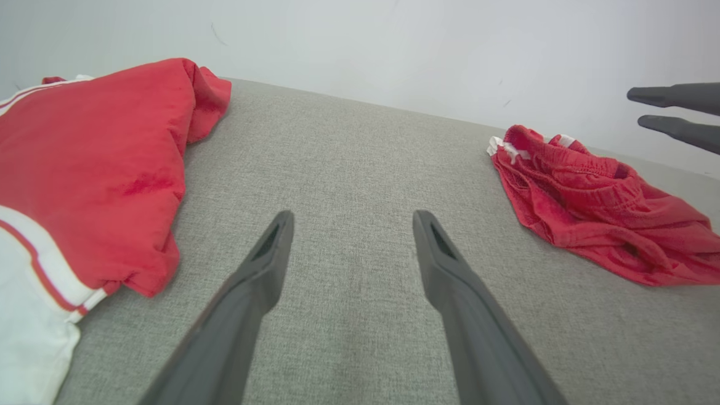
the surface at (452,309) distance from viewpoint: 7 cm
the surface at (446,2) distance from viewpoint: 47 cm
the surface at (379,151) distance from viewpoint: 28 cm
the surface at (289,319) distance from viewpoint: 15 cm
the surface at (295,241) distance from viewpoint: 18 cm
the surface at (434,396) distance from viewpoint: 14 cm
